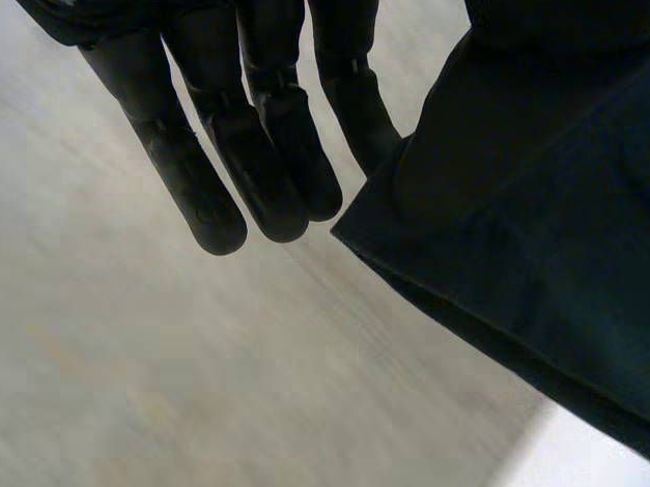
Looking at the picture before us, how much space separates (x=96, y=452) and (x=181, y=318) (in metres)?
0.201

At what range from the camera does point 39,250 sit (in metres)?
0.546

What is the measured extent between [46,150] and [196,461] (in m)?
0.477

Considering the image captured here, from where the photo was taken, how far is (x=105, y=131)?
58.0cm

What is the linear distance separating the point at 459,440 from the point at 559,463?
0.498ft

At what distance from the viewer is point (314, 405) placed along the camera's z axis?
57.6cm

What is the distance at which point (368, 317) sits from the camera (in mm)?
598

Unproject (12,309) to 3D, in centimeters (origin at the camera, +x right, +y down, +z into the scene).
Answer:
(-41.1, 8.7, 53.2)

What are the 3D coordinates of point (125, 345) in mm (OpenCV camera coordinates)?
(-270, 138, 548)

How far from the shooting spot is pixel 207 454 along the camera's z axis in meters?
0.548

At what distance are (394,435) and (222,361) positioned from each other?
0.890 feet

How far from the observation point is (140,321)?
1.817 ft

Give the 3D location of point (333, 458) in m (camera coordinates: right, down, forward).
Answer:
(0.012, 0.303, 0.569)

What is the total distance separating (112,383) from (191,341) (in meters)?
0.115

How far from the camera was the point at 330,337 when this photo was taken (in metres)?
0.587

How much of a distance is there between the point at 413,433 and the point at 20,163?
675 millimetres

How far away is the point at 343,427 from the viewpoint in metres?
0.578

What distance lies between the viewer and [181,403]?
0.551 meters
